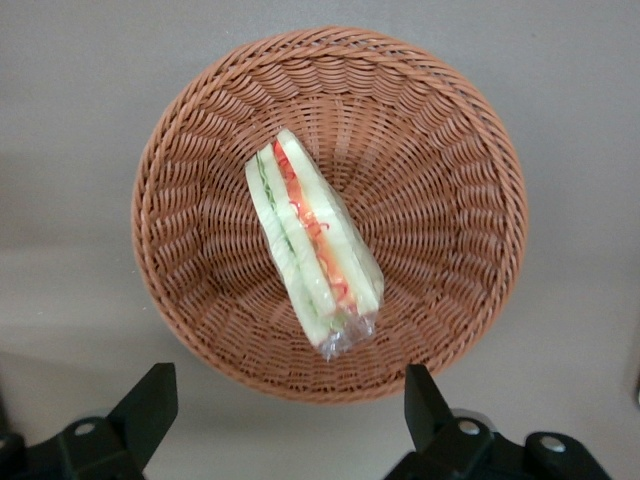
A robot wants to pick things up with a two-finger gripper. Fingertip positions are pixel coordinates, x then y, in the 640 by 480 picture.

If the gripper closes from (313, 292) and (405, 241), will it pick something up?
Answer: No

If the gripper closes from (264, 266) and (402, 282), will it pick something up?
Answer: Yes

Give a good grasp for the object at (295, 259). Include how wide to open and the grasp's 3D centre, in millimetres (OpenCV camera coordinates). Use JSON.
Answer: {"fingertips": [[282, 298], [371, 246]], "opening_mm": 67, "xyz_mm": [2, 18, 247]}

